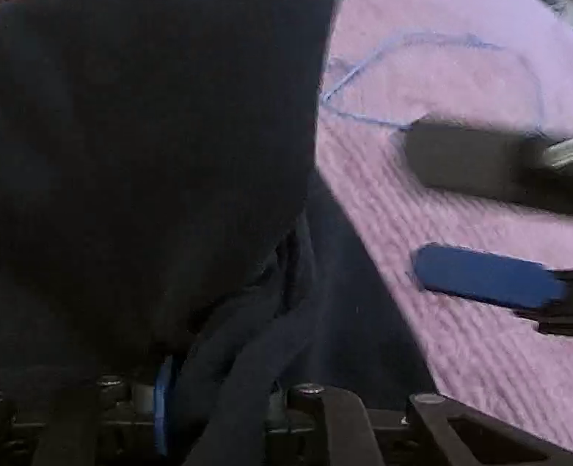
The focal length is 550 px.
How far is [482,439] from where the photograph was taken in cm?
8.3

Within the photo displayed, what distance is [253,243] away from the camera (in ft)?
0.467

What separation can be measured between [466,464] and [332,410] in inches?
1.10

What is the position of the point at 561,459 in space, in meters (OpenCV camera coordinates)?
(0.043, 0.034, 0.070)

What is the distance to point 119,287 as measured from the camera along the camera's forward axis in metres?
0.138

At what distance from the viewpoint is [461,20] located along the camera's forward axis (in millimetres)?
648

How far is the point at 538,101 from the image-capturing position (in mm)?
551

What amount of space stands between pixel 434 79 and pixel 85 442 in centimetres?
48.6

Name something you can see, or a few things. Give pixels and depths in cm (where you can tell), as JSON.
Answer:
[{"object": "purple quilted bedspread", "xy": [471, 17], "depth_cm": 67.7}, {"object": "dark navy garment", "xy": [82, 164]}, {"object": "blue wire hanger", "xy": [434, 75]}]

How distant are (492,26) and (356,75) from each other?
0.363m

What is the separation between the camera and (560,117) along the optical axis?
54.4cm

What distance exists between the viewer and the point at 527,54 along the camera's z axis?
0.656 m

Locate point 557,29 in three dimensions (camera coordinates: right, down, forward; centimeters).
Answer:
(48.7, -34.7, 82.2)

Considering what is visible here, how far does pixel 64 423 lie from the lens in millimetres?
80
